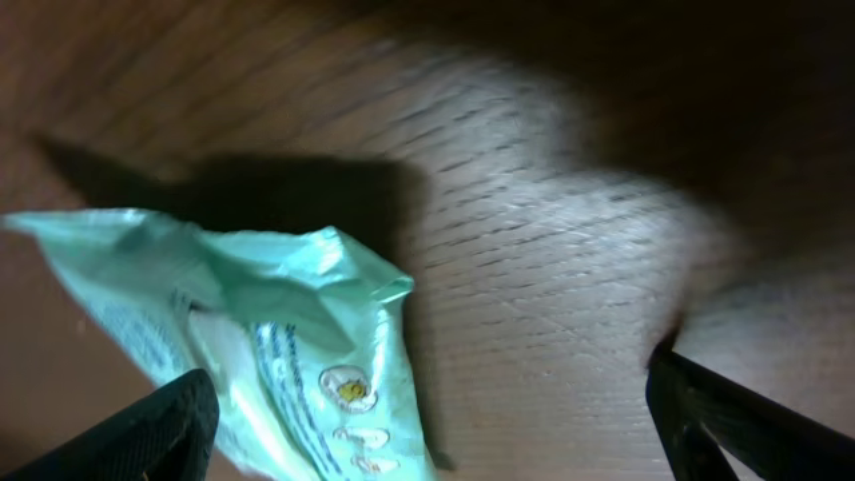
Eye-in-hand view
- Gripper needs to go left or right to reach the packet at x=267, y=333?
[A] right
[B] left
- B
